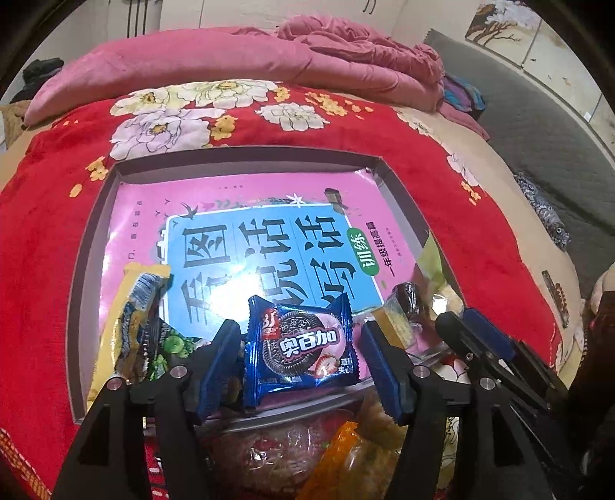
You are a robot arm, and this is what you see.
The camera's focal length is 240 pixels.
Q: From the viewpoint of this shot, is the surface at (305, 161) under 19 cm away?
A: no
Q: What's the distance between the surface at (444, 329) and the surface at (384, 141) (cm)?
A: It's about 29.8 cm.
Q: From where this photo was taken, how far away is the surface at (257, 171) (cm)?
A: The camera is 22.9 cm from the surface at (257, 171).
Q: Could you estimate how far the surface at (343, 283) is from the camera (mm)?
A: It's about 188 mm away.
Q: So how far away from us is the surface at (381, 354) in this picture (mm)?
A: Somewhere near 89 mm.
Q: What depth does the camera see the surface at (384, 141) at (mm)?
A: 319 mm from the camera.
